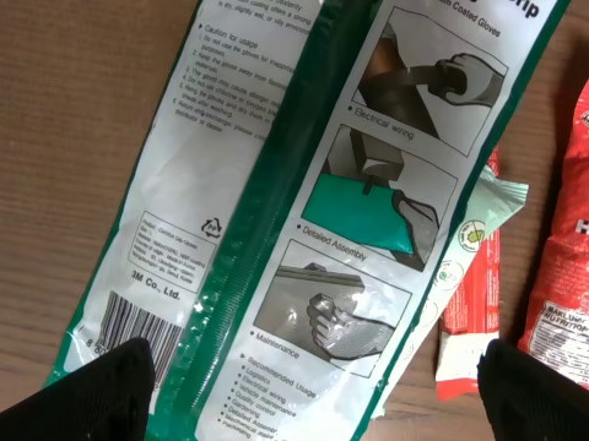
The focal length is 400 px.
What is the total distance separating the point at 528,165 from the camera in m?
0.183

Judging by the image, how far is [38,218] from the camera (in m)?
0.181

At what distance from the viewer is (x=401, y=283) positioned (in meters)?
0.149

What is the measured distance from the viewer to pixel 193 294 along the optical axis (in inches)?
6.38

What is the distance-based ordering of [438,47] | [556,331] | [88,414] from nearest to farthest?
[88,414] < [438,47] < [556,331]

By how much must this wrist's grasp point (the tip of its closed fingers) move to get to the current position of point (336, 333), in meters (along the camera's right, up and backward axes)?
(0.013, -0.010, -0.058)

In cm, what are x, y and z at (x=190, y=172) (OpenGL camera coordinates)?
(-4.1, 1.9, -16.1)

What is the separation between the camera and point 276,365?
159 millimetres

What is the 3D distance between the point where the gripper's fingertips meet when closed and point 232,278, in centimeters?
7.0

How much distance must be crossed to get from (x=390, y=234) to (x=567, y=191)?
0.295 ft

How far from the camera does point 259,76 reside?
6.02 inches

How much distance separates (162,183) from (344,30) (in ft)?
0.302

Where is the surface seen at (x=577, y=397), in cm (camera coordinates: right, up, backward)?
(4.7, -3.0, -6.4)

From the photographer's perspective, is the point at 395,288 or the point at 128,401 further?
the point at 395,288

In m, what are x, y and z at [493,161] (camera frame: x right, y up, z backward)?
(0.090, 0.027, -0.175)

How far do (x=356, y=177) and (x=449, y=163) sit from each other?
1.40 inches

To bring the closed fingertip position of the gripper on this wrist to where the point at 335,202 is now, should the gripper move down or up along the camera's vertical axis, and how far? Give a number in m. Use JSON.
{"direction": "up", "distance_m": 0.041}

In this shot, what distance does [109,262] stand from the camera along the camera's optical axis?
175 mm

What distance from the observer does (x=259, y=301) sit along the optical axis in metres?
0.157

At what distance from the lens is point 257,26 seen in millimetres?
152

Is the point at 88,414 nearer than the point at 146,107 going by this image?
Yes

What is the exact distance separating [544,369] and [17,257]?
20.4 cm

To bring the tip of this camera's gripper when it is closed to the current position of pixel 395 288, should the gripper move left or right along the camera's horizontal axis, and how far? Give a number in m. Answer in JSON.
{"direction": "right", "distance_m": 0.035}

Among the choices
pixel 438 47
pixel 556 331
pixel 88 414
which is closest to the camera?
pixel 88 414

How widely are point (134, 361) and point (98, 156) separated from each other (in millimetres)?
116

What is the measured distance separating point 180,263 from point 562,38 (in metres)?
0.197
